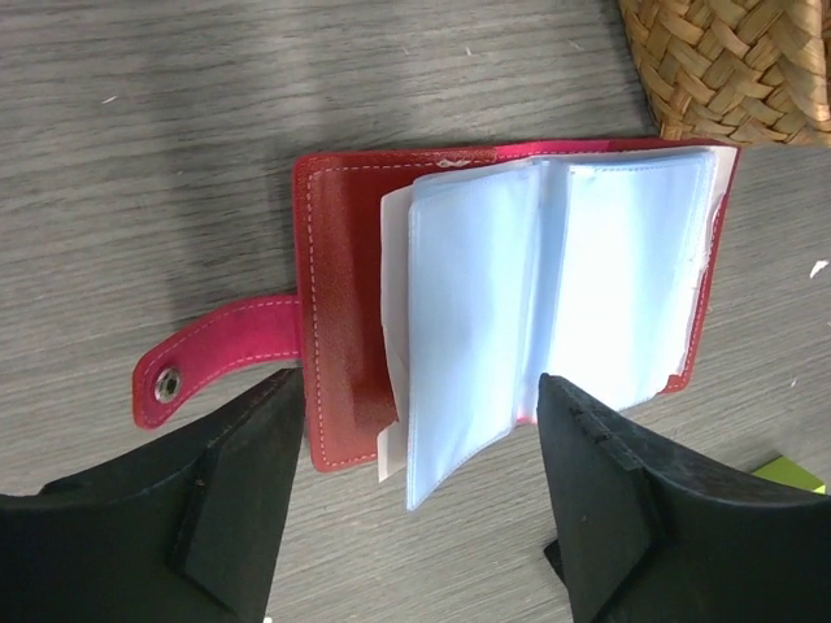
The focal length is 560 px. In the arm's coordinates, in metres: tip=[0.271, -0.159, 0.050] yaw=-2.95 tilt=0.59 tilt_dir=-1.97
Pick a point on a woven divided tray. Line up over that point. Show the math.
Woven divided tray: pixel (793, 72)
Going straight down, the gripper lands at: (413, 378)
Error right in the picture ≈ 0.084 m
Error up in the picture ≈ 0.076 m
Picture right, in the arm's axes = (cos(yaw), sin(yaw)) = (cos(-2.95), sin(-2.95)) = (-0.982, -0.190)
Picture up, in the arm's axes = (-sin(yaw), cos(yaw)) = (0.190, -0.982)
Move = error right · picture right + error up · picture up = 0.084 · (-0.982, -0.190) + 0.076 · (0.190, -0.982) = (-0.068, -0.091) m
New position = tip + move = (0.271, -0.159) + (-0.068, -0.091) = (0.203, -0.250) m
Length of the move = √((-0.068)² + (-0.091)²) = 0.114 m
Already lined up (within 0.02 m)? 0.114 ≥ 0.02, so no
